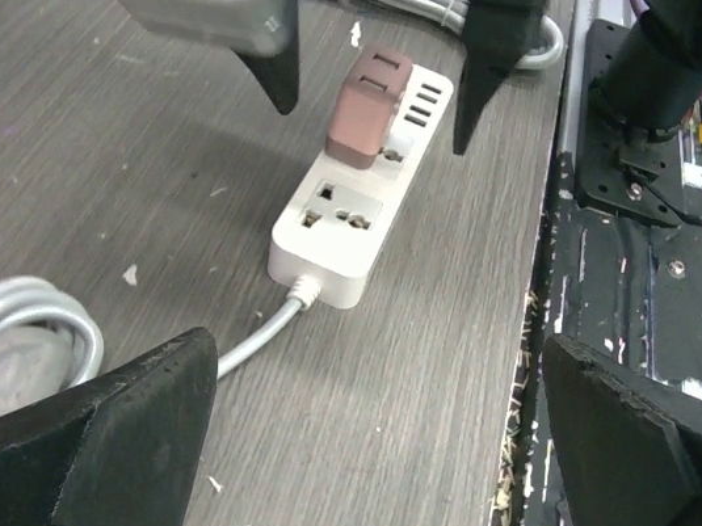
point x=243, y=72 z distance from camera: 0.36 m
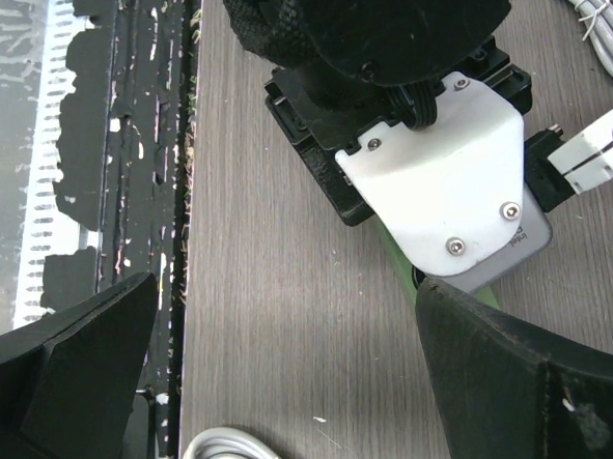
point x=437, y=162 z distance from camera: 0.14 m
